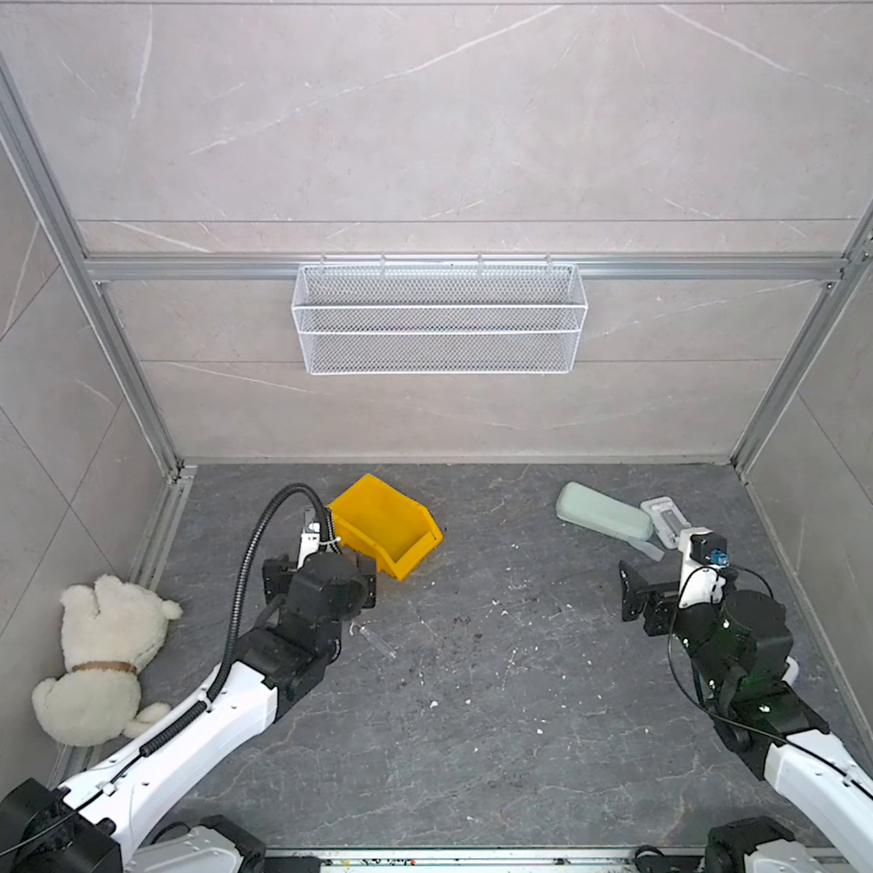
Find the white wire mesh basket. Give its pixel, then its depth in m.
(339, 329), 0.958 m
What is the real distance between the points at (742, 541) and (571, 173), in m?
0.71
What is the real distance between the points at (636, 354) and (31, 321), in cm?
96.9
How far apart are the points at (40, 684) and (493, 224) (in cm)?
93.7
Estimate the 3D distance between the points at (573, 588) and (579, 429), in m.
0.35
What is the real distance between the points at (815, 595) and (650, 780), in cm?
49.8
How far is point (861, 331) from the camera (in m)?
0.96
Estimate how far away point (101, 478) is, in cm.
102.2
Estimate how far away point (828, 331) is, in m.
1.01
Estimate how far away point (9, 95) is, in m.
0.76
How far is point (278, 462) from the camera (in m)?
1.25
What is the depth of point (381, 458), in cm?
125.5
